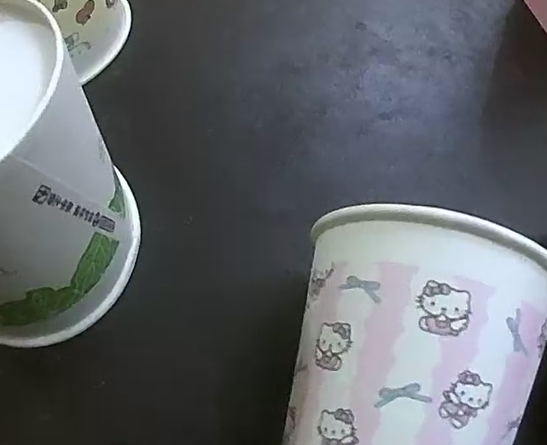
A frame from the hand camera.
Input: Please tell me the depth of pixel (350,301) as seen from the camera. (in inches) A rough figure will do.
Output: 4 inches.
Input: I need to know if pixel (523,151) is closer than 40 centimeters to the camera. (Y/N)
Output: Y.
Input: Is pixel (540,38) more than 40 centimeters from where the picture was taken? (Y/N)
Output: N.
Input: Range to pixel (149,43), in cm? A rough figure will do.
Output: 19 centimeters.
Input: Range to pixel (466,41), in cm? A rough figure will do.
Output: 22 centimeters.
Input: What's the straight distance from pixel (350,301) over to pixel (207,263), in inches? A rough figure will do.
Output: 3 inches.
